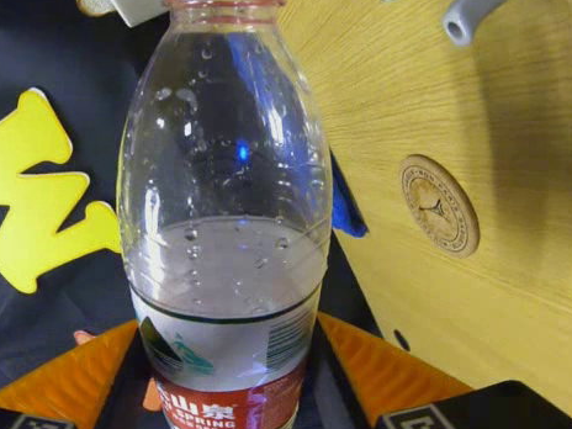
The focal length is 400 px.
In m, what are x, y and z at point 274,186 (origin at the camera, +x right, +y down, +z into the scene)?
(-0.003, -0.007, 0.094)

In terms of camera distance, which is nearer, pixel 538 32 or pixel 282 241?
pixel 282 241

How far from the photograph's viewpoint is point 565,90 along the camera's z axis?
0.432 feet

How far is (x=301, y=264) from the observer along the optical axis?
10.7 cm

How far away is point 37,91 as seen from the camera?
0.52 meters

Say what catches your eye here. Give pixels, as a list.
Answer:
- water bottle [224,200]
- coaster [439,204]

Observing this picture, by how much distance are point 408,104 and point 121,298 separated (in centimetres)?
60.4

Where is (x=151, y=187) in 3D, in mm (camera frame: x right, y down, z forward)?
(-33, -7, 92)

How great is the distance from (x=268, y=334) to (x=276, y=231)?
0.04 meters

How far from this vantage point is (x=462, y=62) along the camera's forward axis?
0.18m

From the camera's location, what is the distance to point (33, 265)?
59.0cm

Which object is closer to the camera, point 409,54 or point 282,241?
point 282,241

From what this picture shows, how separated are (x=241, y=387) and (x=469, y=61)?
198 millimetres

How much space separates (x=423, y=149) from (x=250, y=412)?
0.23m

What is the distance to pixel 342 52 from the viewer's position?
11.80 inches

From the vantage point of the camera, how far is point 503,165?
0.663 ft

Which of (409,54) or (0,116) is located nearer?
(409,54)

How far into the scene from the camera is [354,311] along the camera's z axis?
728mm
